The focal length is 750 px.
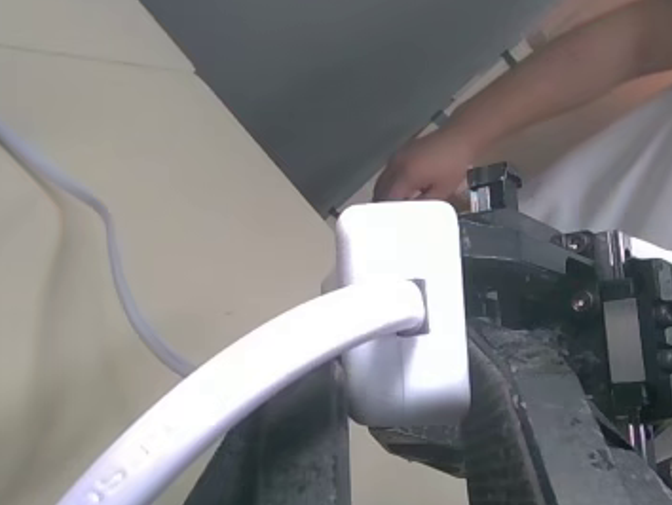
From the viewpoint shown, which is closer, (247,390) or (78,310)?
(247,390)

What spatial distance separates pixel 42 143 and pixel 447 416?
13.04 inches

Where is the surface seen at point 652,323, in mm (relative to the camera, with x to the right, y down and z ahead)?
(70, 16, 164)

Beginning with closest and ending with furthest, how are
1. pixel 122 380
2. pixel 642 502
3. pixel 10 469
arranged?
pixel 642 502
pixel 10 469
pixel 122 380

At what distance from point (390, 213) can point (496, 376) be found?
22 mm

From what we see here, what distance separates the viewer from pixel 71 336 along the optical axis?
0.29 metres

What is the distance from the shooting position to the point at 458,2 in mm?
870

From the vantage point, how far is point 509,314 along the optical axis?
6.28 inches

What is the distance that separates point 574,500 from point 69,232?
308 millimetres

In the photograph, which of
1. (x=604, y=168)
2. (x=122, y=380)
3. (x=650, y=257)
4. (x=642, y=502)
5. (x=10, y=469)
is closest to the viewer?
(x=642, y=502)

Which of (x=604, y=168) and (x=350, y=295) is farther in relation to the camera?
(x=604, y=168)

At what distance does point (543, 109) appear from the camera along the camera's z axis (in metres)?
0.79

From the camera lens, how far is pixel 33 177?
0.34 metres

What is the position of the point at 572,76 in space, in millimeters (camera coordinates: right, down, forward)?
(248, -184, 790)

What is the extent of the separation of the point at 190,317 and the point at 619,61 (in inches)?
24.46

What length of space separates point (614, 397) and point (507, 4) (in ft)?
2.61

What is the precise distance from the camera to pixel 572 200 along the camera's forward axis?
0.79 meters

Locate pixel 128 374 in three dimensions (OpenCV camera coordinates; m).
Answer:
(-0.084, 0.050, 0.302)

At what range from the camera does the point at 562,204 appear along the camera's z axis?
31.32 inches

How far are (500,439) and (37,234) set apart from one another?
28.4 cm

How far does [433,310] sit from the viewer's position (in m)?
0.08

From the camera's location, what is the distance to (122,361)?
304mm
